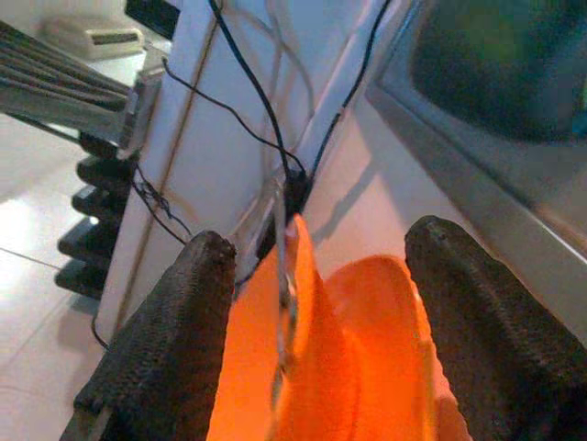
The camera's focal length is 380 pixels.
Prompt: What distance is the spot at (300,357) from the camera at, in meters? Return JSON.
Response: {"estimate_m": 0.139}

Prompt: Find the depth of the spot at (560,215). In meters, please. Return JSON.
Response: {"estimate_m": 0.121}

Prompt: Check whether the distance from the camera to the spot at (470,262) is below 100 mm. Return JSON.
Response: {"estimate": true}

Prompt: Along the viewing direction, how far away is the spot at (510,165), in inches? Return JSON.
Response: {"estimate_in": 6.1}

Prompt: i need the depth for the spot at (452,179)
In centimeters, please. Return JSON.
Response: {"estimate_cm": 19.2}

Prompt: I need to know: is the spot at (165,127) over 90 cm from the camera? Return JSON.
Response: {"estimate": false}

